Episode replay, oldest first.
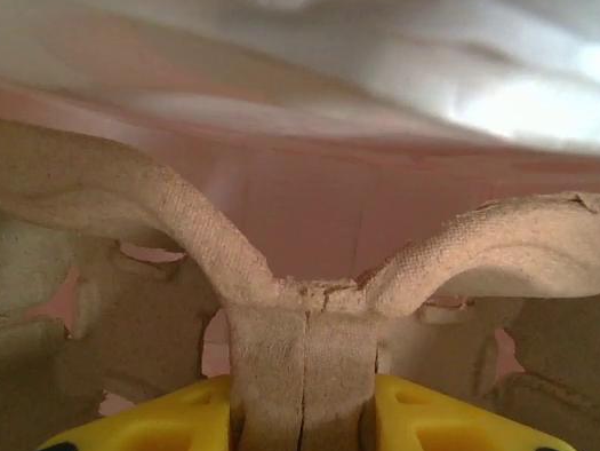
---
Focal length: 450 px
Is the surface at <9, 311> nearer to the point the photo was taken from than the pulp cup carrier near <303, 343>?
no

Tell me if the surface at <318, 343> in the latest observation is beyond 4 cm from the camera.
yes

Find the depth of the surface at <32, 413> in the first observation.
11.7 cm

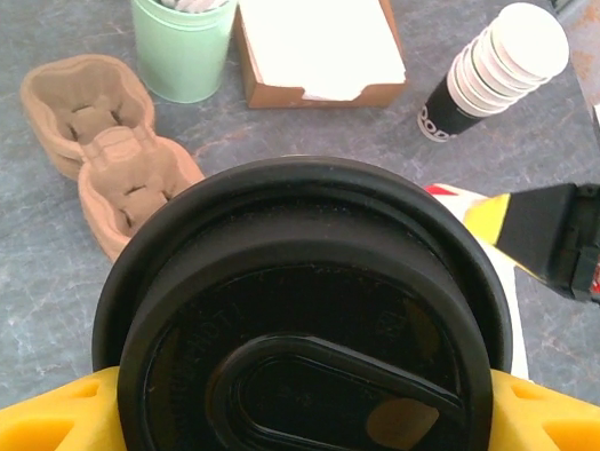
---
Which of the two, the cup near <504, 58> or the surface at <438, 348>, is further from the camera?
the cup near <504, 58>

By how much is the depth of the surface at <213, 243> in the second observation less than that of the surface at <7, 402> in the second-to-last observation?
3.5 cm

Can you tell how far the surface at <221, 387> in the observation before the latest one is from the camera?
8.2 cm

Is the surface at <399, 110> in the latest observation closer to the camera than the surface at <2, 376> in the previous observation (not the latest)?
no

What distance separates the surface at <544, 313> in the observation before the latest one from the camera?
12.7 cm

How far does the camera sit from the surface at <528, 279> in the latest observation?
62.5 cm

